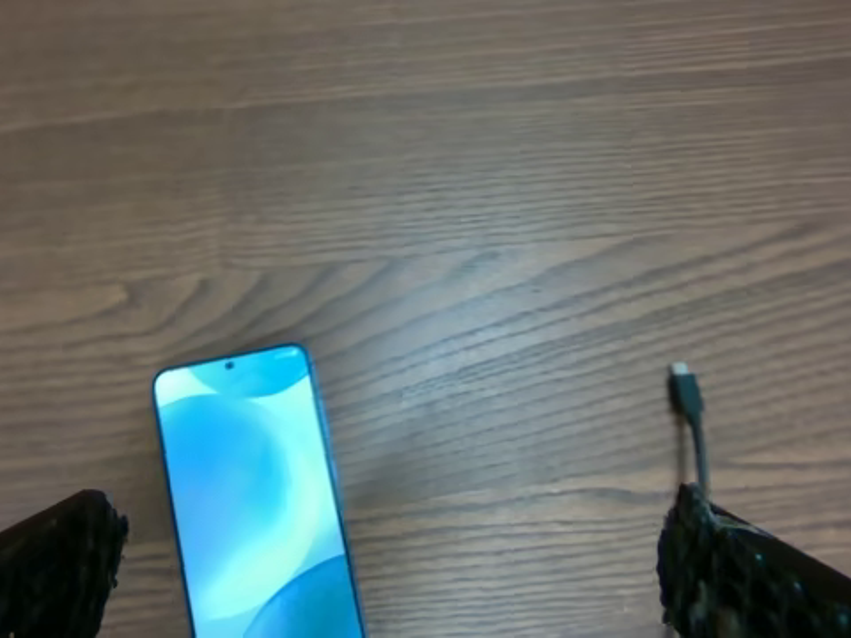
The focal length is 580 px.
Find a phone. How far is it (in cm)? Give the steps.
Position in the image: (242, 422)
Endpoints: (175, 519), (335, 488)
Size in the image = √((335 − 175)² + (519 − 488)²) = 163 px
Actual size ≈ 7.4 cm
Distance from the camera = focal length × actual size ÷ size in the image = 580 × 7.4 ÷ 163 = 26.3 cm
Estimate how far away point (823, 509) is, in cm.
29.3
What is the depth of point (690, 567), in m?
0.090
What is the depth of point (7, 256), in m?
0.284
